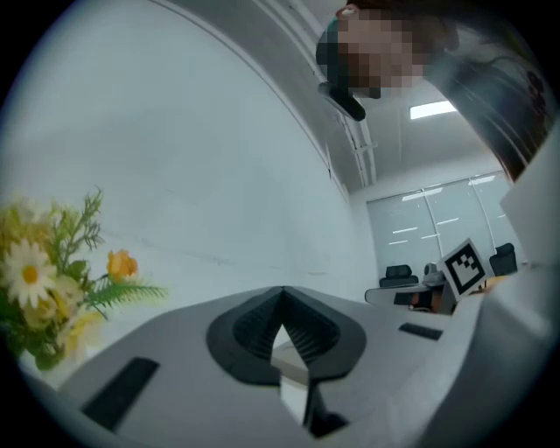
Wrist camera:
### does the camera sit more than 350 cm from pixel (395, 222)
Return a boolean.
False

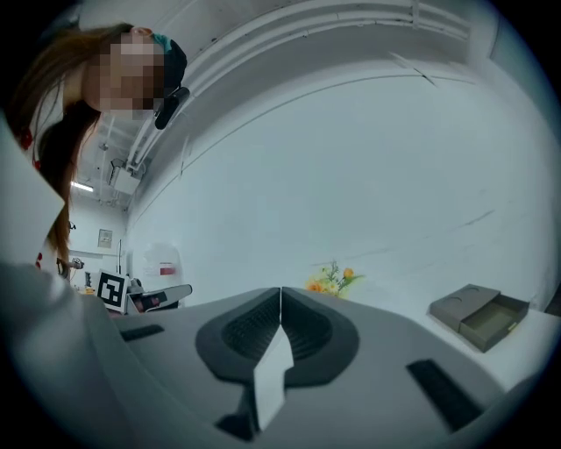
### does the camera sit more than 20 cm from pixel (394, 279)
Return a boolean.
True

